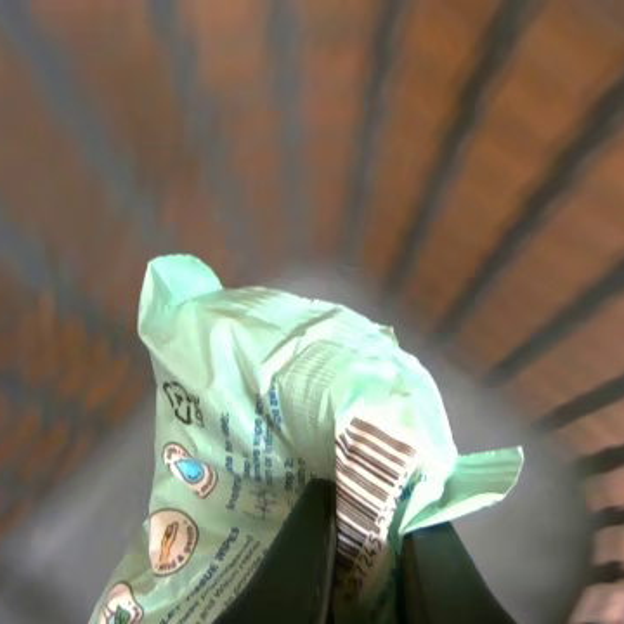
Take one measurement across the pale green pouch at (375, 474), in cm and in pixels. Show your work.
True size ≈ 5.6 cm
Opposite edges: (156, 441), (505, 494)
Apparent size = √((505 - 156)² + (494 - 441)²) = 353 px
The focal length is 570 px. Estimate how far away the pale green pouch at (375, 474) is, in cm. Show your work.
Distance = focal length × true size / apparent size = 570 × 5.6 / 353 = 9.0 cm
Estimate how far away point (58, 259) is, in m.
0.209
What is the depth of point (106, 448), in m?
0.298
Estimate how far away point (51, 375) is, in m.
0.239
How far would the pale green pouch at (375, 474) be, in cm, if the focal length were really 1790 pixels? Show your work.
Distance = focal length × true size / apparent size = 1790 × 5.6 / 353 = 28.4 cm
